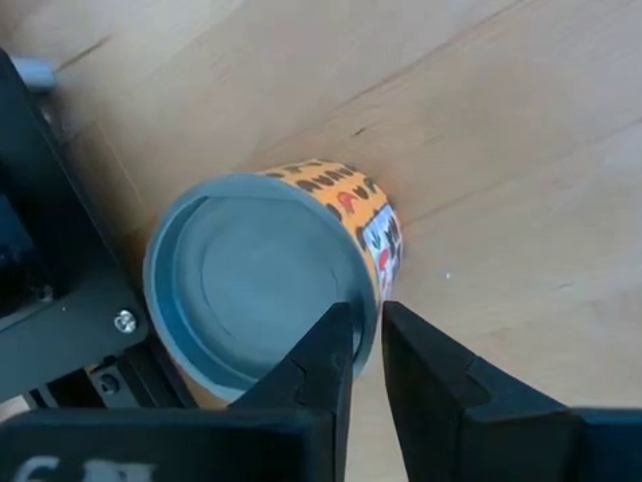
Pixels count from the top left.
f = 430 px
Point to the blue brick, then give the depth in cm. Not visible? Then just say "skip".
skip
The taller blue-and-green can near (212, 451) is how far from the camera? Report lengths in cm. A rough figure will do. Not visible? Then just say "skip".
skip
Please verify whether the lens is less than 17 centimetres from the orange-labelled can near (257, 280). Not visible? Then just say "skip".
Yes.
